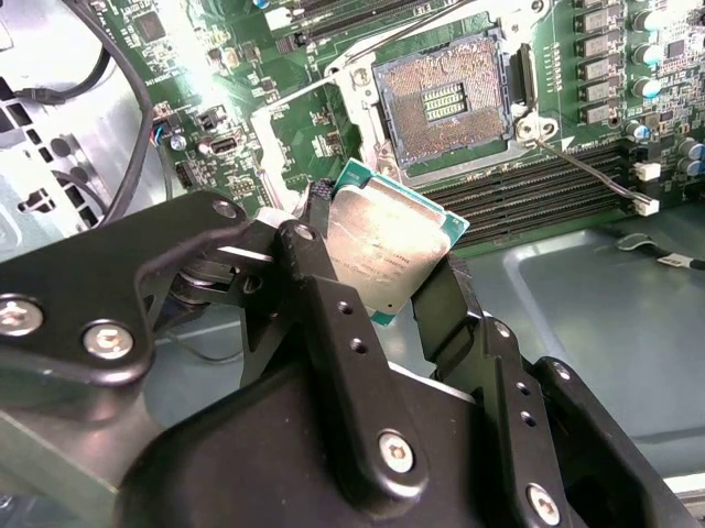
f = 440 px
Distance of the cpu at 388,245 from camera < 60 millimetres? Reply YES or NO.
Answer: NO
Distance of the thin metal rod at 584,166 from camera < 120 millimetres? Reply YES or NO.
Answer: NO
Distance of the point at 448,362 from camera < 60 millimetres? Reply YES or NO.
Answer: NO
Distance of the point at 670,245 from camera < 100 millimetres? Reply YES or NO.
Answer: NO
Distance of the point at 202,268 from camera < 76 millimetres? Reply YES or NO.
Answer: NO
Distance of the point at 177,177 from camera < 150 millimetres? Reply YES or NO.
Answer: NO
